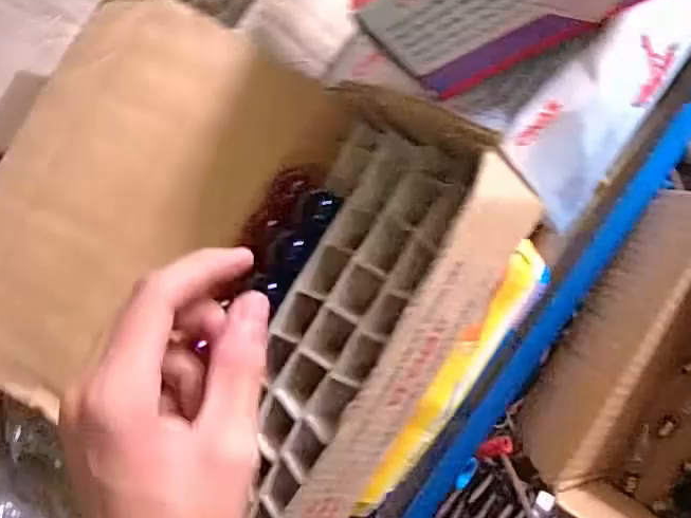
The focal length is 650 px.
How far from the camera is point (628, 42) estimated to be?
0.973 feet

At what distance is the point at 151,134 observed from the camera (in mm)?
367

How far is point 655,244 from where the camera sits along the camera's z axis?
335 millimetres

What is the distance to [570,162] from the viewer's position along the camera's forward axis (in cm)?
32.6

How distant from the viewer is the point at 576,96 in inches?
11.74

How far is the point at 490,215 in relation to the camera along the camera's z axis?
0.918 feet

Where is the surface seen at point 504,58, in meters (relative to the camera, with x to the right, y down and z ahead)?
(0.073, -0.102, 0.307)

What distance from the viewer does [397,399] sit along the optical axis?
0.289 metres

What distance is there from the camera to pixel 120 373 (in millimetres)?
206

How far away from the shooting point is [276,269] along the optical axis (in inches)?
13.28

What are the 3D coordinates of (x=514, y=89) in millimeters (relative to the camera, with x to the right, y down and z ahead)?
(81, -88, 314)
